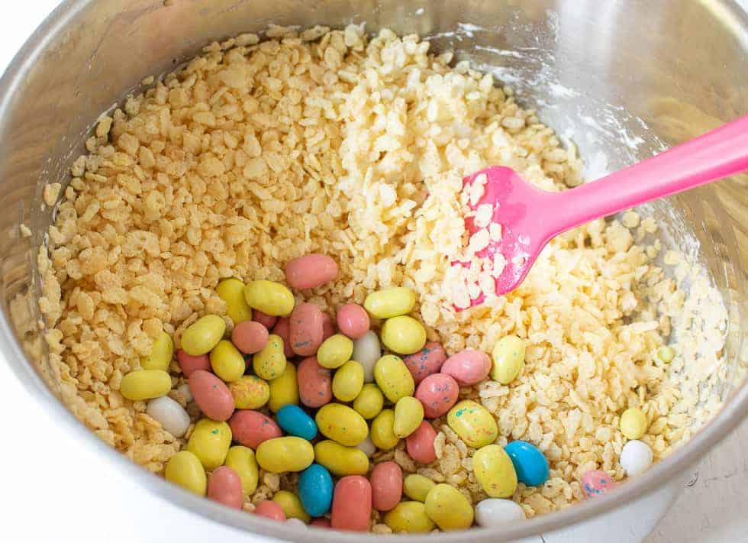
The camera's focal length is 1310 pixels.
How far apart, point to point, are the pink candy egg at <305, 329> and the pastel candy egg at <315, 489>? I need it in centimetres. roughly 5.8cm
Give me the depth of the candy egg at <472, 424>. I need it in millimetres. Estimated at 436mm.
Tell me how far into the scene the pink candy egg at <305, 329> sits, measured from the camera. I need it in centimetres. Around 44.8cm.
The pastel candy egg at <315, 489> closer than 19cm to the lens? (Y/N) N
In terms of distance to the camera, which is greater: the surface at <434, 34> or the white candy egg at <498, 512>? The surface at <434, 34> is the more distant one.
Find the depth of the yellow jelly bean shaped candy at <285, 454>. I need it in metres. Roughly 0.421m.
